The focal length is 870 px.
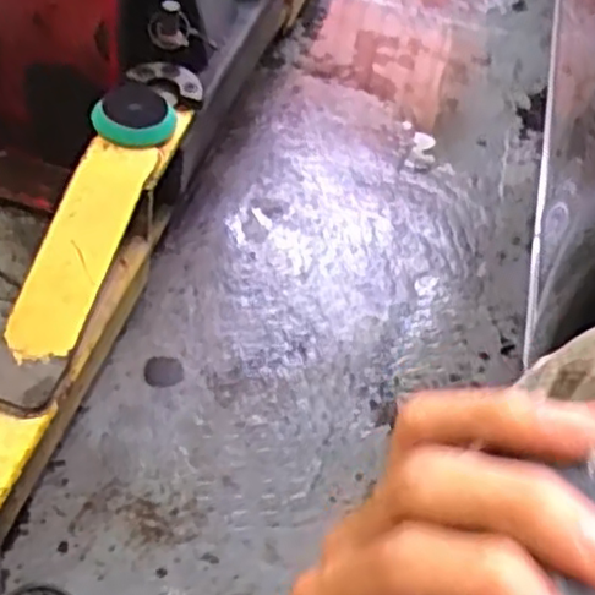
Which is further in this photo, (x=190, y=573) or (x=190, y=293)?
(x=190, y=293)

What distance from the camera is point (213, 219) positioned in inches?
51.21

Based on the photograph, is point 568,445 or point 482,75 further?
point 482,75

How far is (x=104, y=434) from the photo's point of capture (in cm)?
102.4

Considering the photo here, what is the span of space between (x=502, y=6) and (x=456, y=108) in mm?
472

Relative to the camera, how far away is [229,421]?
3.519 ft

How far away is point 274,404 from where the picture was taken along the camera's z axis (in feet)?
3.61

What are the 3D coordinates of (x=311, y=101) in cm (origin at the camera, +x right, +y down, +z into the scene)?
(2.2, -33.1, 148.0)

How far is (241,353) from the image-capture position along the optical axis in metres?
1.14

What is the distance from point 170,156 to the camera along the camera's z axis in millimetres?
1025

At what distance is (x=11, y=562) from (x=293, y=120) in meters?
0.86

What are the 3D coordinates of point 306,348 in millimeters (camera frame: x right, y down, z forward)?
(12, 68, 1160)

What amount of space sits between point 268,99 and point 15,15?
0.47m

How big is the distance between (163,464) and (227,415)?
11.2 cm

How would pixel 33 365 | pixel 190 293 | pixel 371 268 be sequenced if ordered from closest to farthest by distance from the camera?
1. pixel 33 365
2. pixel 190 293
3. pixel 371 268

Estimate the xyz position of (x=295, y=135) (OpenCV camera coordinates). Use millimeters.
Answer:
(-4, -265, 1433)

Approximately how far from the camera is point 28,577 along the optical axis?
908mm

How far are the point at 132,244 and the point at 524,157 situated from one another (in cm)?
76.5

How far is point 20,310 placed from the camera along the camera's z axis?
935 millimetres

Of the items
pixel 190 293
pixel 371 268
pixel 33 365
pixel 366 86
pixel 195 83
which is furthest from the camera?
pixel 366 86

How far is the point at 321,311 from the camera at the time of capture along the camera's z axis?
4.013ft

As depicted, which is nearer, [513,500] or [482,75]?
[513,500]

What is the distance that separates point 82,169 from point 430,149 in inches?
26.03
